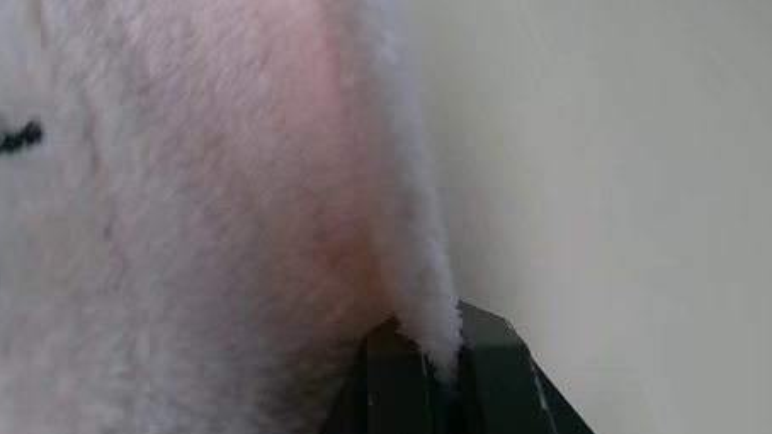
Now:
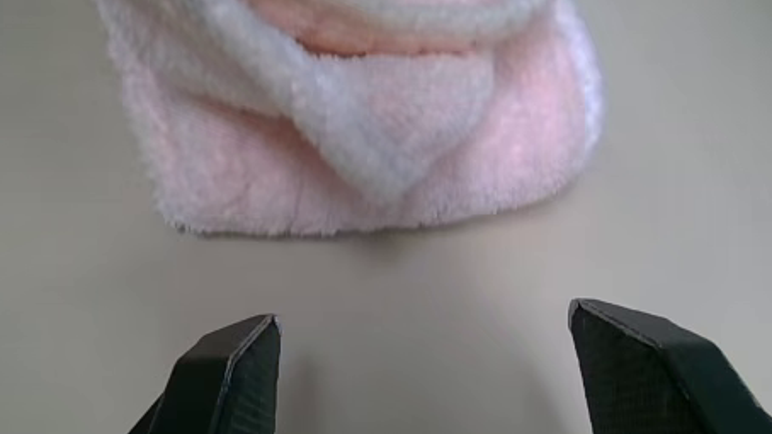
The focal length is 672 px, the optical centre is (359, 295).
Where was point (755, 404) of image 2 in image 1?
on the gripper
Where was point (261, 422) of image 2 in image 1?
on the gripper
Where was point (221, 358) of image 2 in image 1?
on the gripper
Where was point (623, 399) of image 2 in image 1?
on the gripper
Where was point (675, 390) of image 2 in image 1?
on the gripper
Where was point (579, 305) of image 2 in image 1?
on the gripper
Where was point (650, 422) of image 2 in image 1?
on the gripper
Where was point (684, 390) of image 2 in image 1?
on the gripper
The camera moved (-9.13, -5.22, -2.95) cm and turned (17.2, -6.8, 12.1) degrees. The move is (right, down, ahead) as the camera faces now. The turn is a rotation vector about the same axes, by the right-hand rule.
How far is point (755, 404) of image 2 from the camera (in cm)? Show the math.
Match in image 1: it moves with the camera, so can't triangulate
Estimated depth ~ 6.6 cm
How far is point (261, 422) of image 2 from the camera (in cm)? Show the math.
Match in image 1: it moves with the camera, so can't triangulate
Estimated depth ~ 8.2 cm
